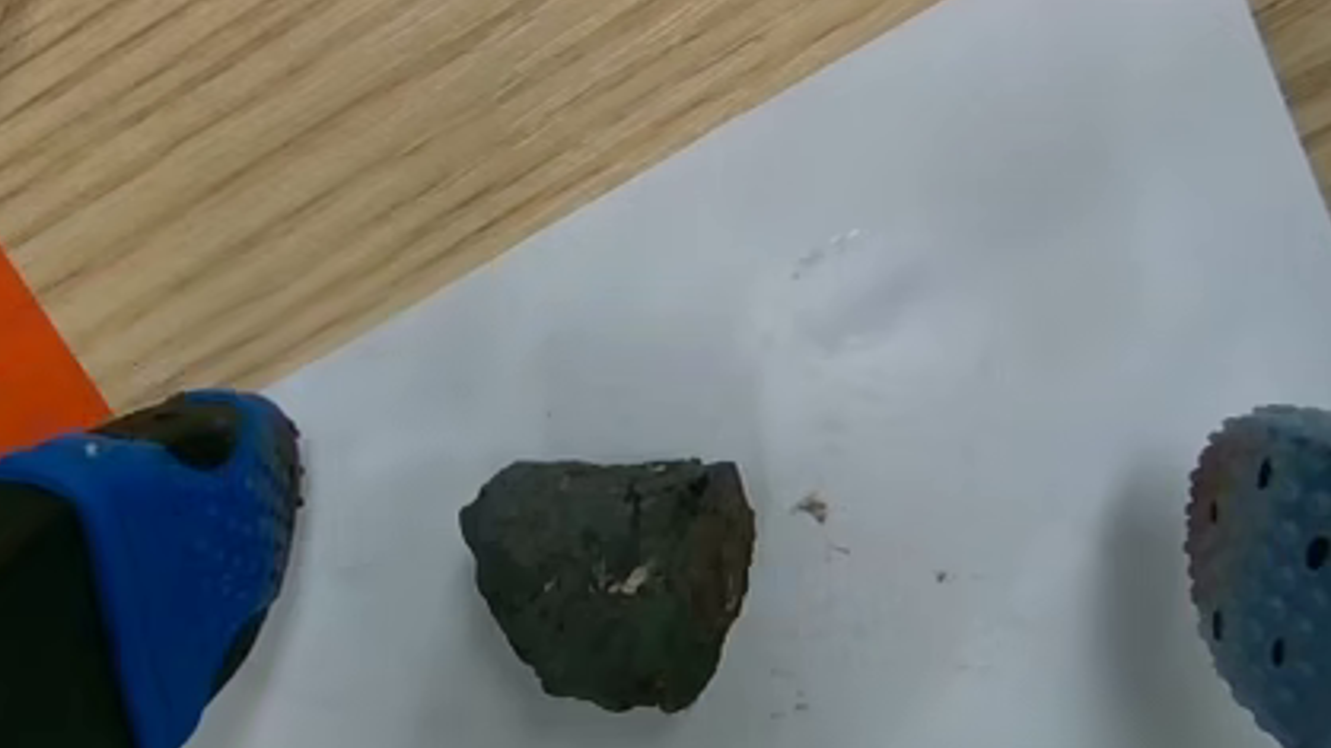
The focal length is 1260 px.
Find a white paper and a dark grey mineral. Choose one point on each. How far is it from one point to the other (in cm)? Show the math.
White paper: pixel (1023, 259), depth ≈ 12.4 cm
Dark grey mineral: pixel (609, 574), depth ≈ 10.8 cm
Gap across the image ≈ 5.1 cm
Depth gap = 12.4 - 10.8 = 1.6 cm
Distance = √(gap across the image² + depth gap²) = √(5.1² + 1.6²) = 5.3 cm
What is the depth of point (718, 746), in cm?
13.2
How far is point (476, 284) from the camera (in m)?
0.119
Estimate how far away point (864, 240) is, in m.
0.122
